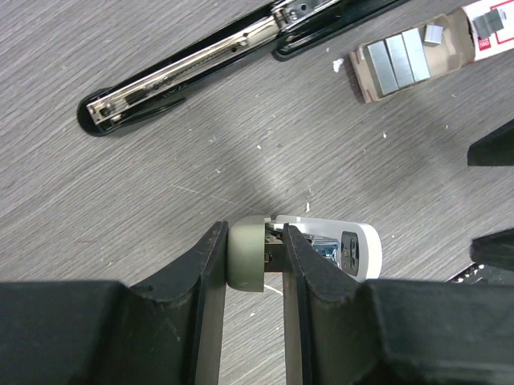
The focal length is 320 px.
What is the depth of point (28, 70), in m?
0.21
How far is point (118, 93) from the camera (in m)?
0.20
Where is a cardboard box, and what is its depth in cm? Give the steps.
Pixel: (461, 48)
Opposite edges: (427, 20), (448, 73)
Apparent size = √((448 − 427)² + (73 − 20)²) = 57 px
Physical size ≈ 4.1 cm
Depth = focal length × physical size / apparent size = 320 × 4.1 / 57 = 23.0 cm
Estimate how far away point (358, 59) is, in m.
0.23
